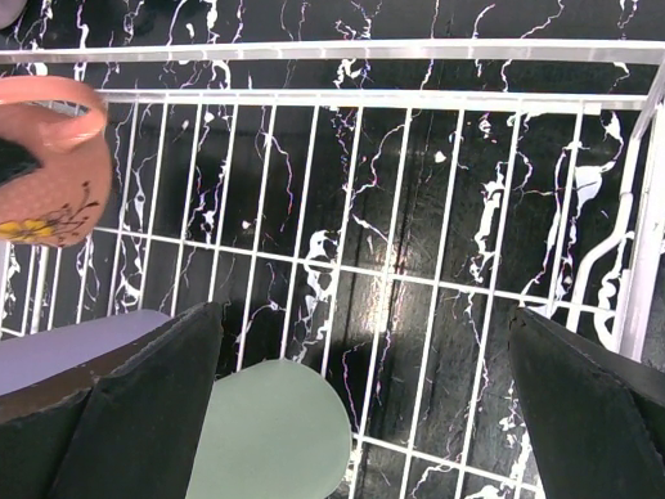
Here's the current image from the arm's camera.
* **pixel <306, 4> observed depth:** 32.5cm
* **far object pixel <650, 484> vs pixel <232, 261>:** pixel <232, 261>
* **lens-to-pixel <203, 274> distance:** 35.5cm
